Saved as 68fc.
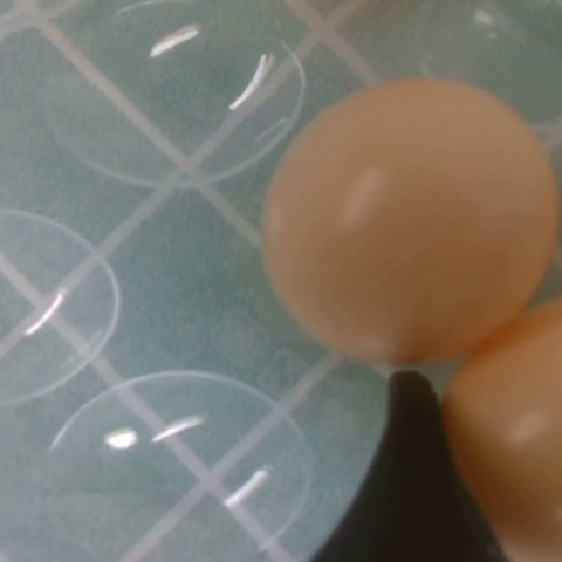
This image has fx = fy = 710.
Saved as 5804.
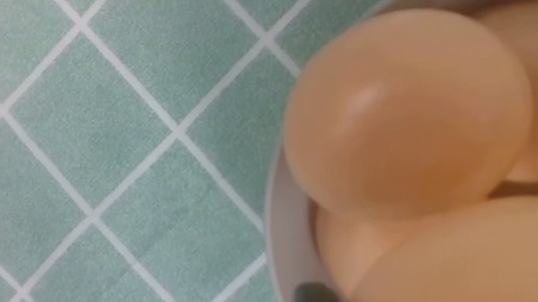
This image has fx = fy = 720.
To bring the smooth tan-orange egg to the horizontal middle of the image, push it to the left.
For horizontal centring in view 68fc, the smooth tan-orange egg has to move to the left.
